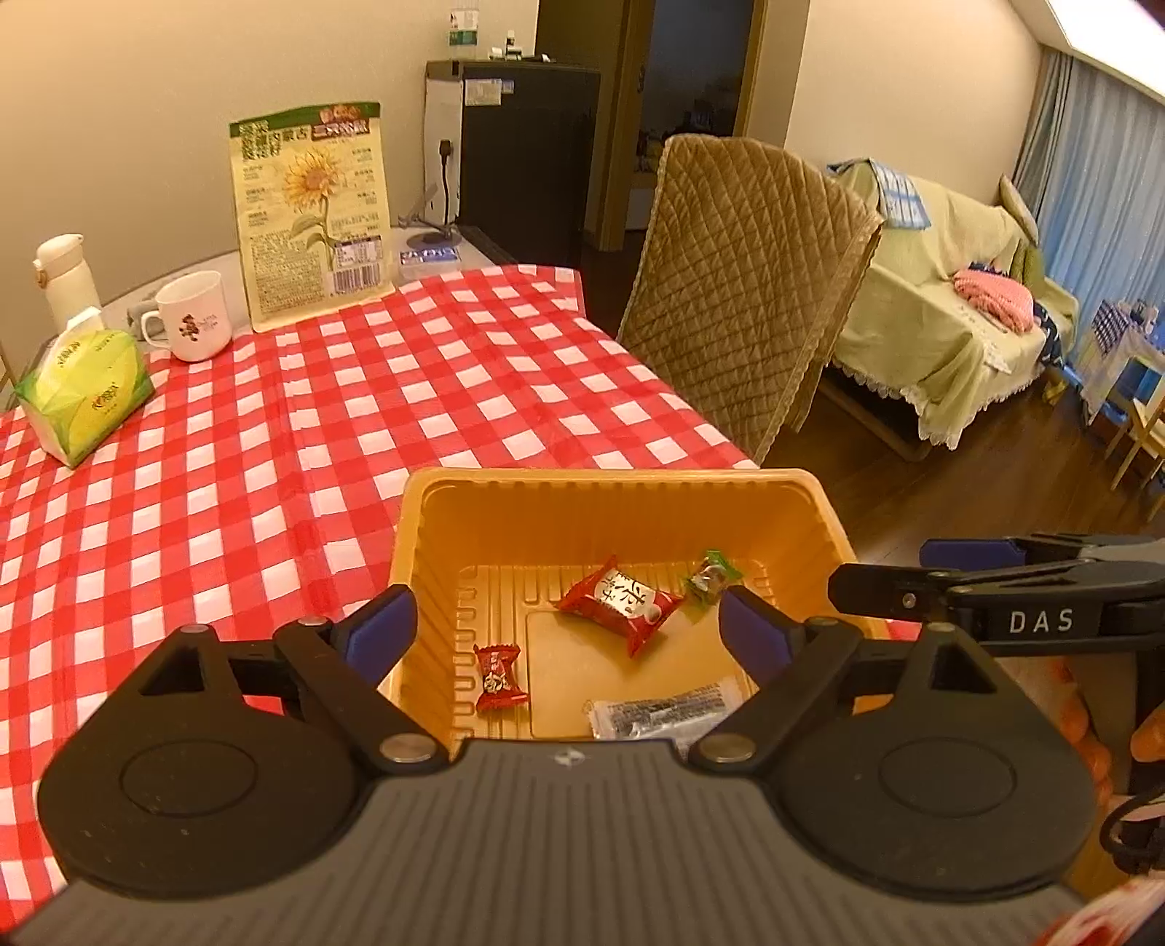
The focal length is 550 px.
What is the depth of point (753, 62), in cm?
156.8
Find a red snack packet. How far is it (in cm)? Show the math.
Pixel: (609, 596)
Opposite edges: (584, 578), (658, 628)
Size in pixels = √((658 - 584)² + (628 - 578)²) = 89 px
Physical size ≈ 5.5 cm
Distance = focal length · physical size / size in pixels = 550 · 5.5 / 89 = 34.0 cm
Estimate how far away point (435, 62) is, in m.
0.932
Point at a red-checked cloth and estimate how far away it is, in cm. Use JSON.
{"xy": [245, 503], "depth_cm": 37.2}
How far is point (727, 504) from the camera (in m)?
0.353
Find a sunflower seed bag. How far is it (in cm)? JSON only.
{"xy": [313, 218], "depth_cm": 55.1}
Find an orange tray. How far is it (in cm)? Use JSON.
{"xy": [491, 546], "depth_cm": 35.0}
